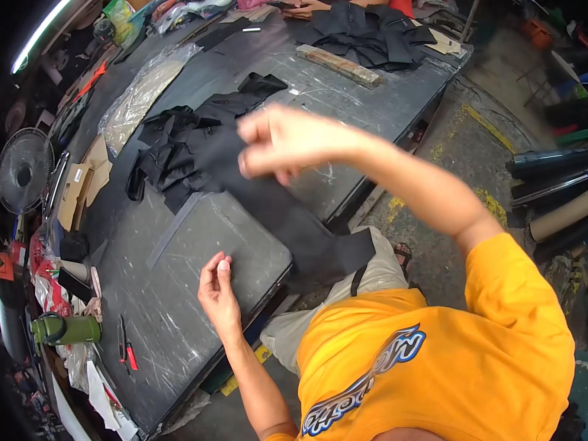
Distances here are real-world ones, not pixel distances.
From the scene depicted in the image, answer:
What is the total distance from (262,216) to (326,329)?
0.233 meters

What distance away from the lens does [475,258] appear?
205mm

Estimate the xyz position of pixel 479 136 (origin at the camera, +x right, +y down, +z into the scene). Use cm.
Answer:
(137.0, -67.1, 122.0)

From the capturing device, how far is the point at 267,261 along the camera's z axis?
0.418 m

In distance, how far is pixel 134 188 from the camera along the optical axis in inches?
20.75

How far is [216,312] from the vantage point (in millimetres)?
343

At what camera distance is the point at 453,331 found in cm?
19.3

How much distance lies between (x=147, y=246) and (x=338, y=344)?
51.2cm

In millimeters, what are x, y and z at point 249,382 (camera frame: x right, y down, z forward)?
(-90, 290, 335)

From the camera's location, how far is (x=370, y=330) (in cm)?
31.5

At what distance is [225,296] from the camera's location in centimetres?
34.9

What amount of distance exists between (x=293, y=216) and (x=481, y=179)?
159.6cm

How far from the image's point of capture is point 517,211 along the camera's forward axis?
107.1cm

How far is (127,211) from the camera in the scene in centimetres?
56.1

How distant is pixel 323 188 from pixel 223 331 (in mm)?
320

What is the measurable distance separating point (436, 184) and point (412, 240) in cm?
106.6

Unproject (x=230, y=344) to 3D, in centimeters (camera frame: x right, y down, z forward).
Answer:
(-11.4, 21.0, 34.2)
